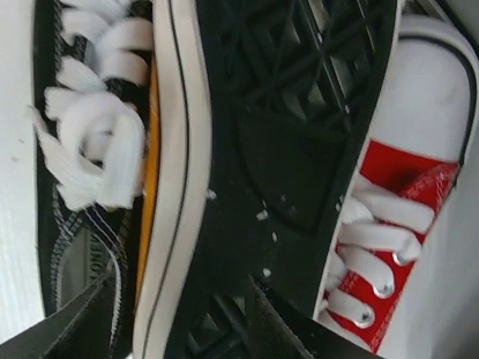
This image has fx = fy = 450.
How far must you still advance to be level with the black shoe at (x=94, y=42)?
About 7.8 centimeters
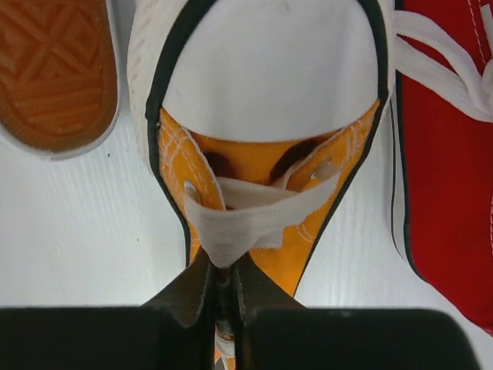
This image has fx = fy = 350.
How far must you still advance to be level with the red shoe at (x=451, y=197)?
About 1.5 centimeters
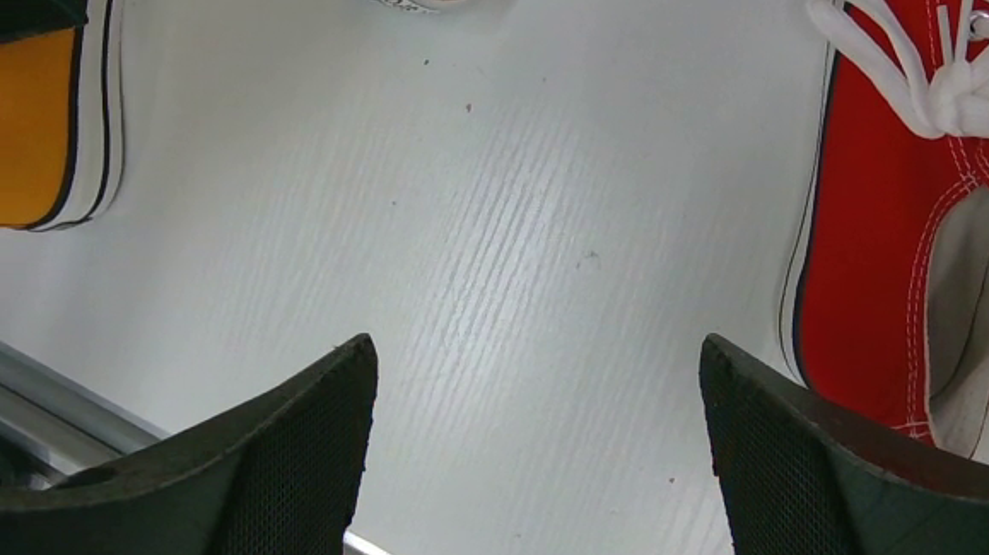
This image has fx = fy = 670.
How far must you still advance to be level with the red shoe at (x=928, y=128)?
About 8.3 centimeters
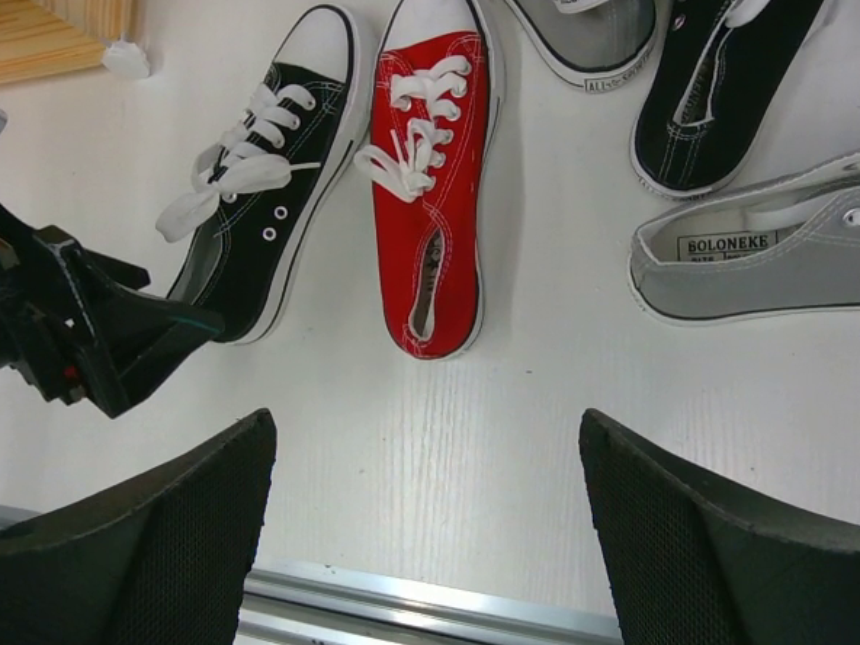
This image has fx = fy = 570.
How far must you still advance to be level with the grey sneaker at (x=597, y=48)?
About 25.2 centimeters
